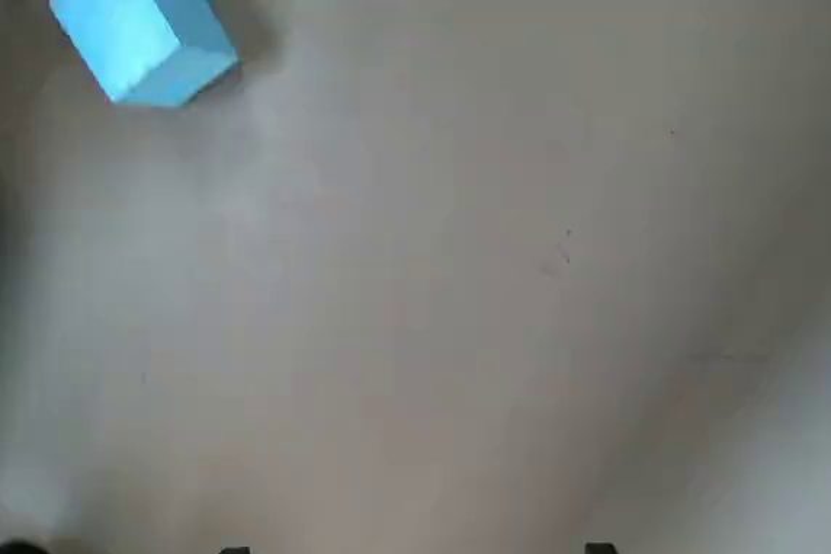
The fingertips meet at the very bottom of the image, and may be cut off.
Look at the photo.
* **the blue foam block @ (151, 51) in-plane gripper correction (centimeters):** 16.1 left, 20.2 up
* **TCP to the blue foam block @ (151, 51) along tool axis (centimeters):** 17.9
